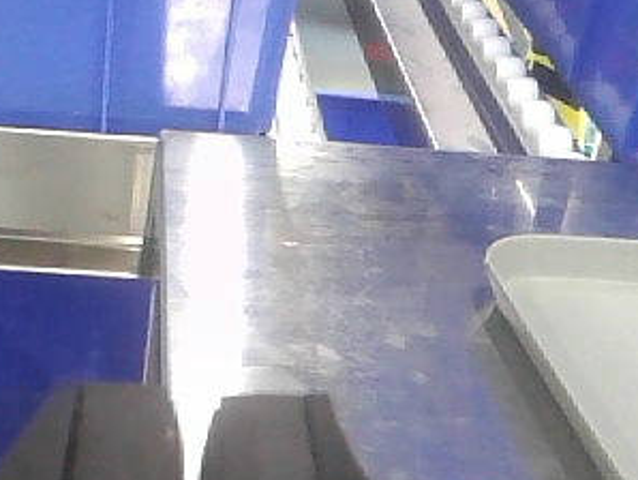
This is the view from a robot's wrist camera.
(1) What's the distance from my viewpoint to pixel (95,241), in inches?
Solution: 24.2 in.
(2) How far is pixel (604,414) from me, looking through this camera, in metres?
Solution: 0.378 m.
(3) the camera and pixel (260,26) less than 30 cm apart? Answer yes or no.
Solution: No.
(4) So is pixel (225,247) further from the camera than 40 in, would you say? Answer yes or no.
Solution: No.
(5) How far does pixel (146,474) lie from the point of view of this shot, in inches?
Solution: 3.9 in.
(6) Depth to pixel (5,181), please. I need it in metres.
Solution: 0.578 m.
